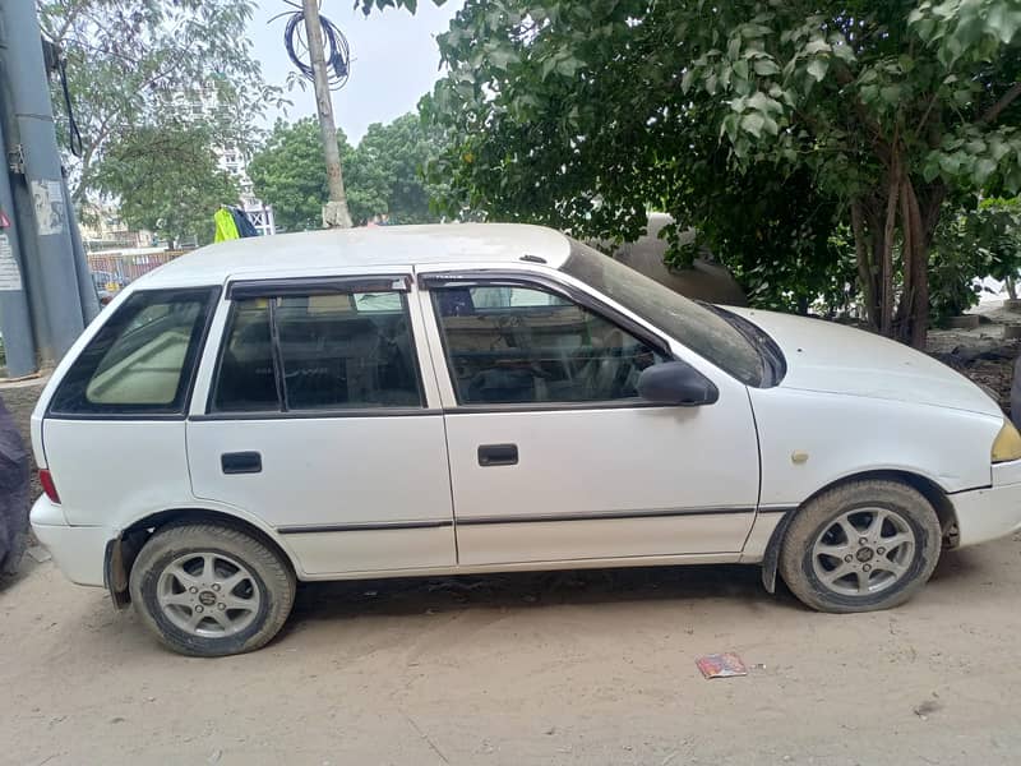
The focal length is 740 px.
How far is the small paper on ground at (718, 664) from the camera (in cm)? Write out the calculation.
Edge pixels: (697, 667), (744, 663)
Real size: about 19.0 cm
Apparent size = sqrt((744 - 697)^2 + (667 - 663)^2) = 47 px
Distance from the camera = focal length * real size / apparent size = 740 * 19.0 / 47 = 299.1 cm
